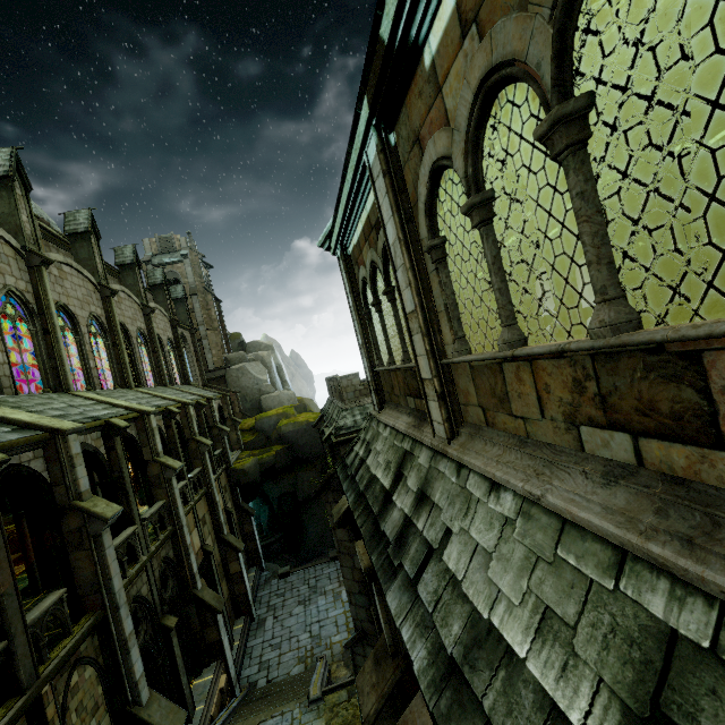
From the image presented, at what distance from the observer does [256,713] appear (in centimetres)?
1430

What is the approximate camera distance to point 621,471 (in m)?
2.12

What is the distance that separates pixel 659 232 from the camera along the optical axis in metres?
9.34

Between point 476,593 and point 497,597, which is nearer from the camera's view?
point 497,597

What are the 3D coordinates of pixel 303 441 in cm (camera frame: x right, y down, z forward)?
(-574, 759, 3497)

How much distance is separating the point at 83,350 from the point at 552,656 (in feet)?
75.4

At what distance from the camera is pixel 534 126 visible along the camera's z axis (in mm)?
8266

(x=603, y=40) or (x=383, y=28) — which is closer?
(x=603, y=40)

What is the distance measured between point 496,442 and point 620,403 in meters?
1.45

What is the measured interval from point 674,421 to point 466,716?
2231 millimetres

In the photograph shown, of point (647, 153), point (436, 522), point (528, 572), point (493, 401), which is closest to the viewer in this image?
point (528, 572)

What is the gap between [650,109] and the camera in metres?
8.23

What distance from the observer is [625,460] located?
2.09 metres

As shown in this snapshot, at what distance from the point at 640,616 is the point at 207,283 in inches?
1991

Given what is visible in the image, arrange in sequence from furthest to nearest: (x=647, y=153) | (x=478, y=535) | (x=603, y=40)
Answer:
(x=647, y=153) > (x=478, y=535) > (x=603, y=40)

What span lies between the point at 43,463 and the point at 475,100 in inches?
532

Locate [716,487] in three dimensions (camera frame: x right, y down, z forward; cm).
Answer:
(160, 56, 163)

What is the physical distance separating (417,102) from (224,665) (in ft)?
72.4

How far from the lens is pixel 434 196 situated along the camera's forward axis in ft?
12.1

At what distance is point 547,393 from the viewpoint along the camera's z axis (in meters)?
2.62

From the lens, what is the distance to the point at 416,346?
4668 mm

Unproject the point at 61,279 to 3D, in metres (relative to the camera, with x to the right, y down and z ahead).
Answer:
(-15.26, -4.22, 18.39)

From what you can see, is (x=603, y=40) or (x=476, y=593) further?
(x=476, y=593)
